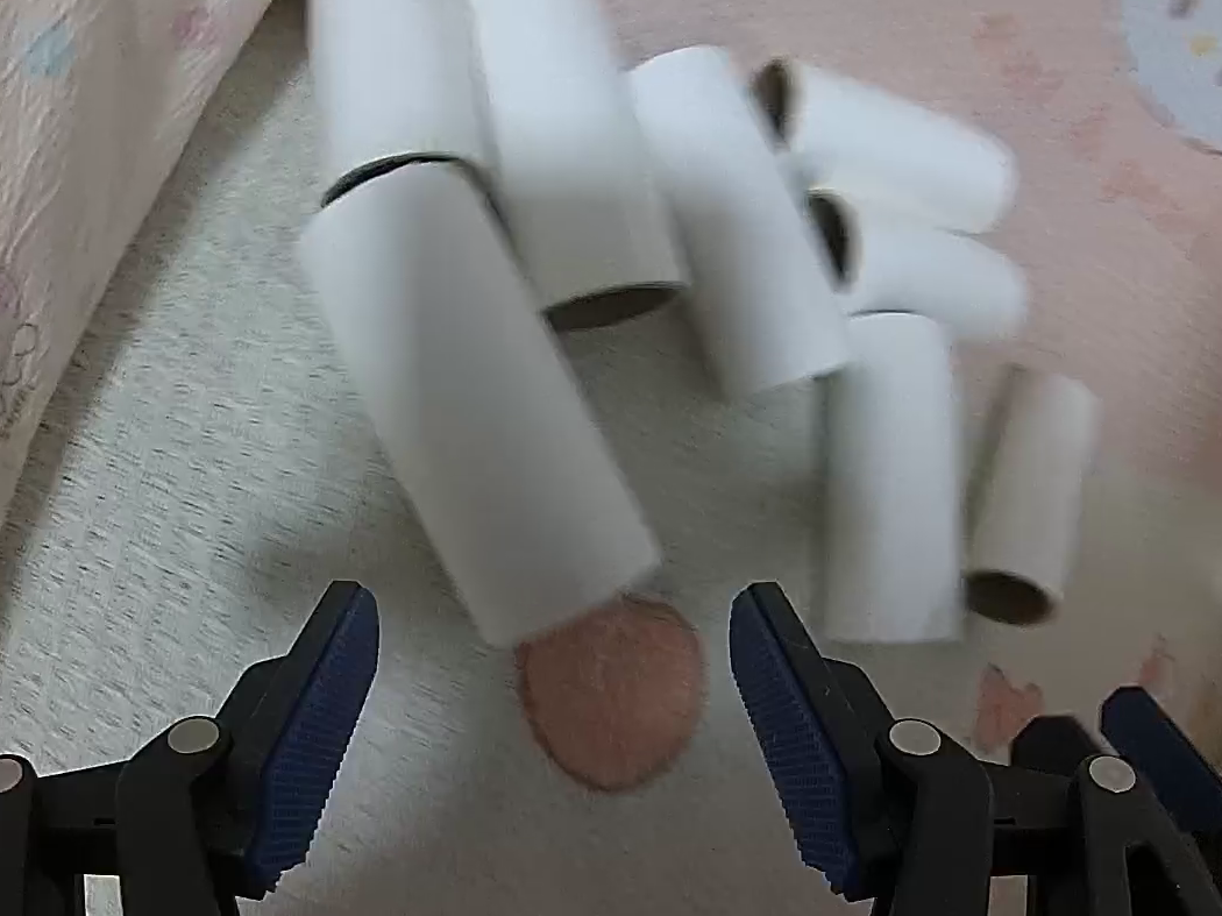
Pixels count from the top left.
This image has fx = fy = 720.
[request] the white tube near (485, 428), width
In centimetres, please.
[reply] I'd say 4.4 centimetres.
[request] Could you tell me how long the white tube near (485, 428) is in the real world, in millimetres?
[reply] I'd guess 105 millimetres.
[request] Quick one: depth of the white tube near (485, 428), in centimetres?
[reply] Roughly 14.7 centimetres.
